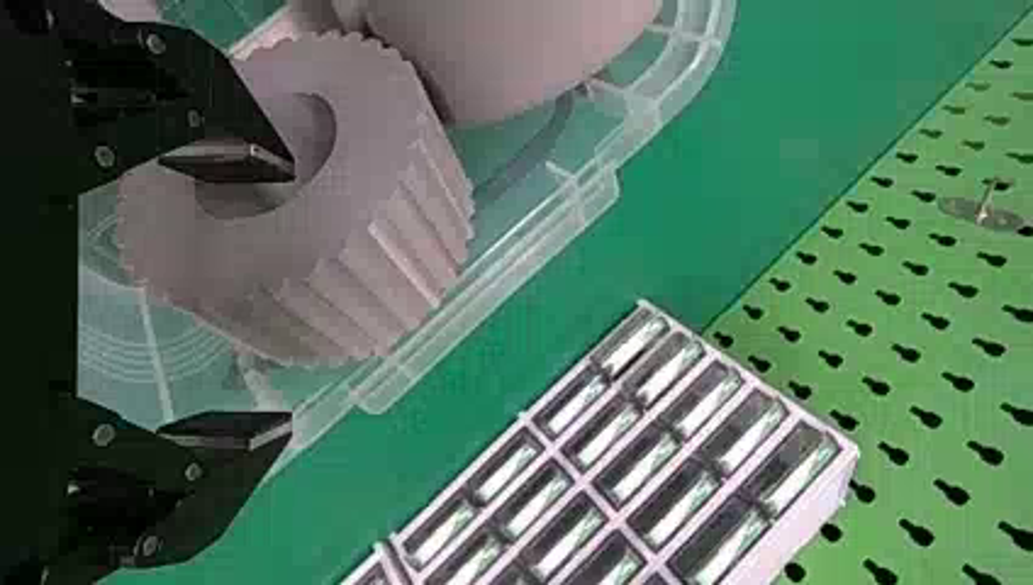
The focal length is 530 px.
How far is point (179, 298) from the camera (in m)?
0.147
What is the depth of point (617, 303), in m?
0.508
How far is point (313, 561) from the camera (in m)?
0.438
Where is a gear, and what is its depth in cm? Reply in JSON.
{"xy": [310, 262], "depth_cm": 14.0}
